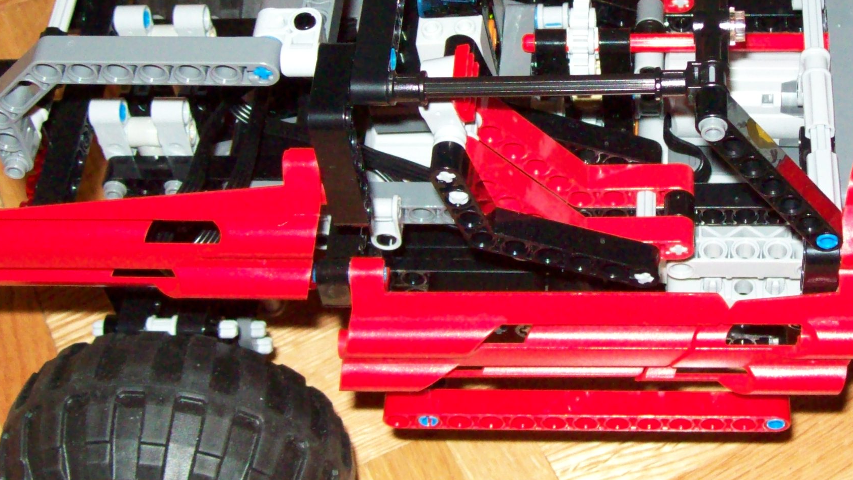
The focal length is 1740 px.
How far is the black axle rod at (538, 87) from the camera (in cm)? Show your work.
Endpoints: (391, 89), (688, 84)
Physical size ~ 6.3 cm
Apparent size = sqrt((688 - 391)**2 + (89 - 84)**2) = 297 px
Depth = focal length * physical size / apparent size = 1740 * 6.3 / 297 = 36.9 cm
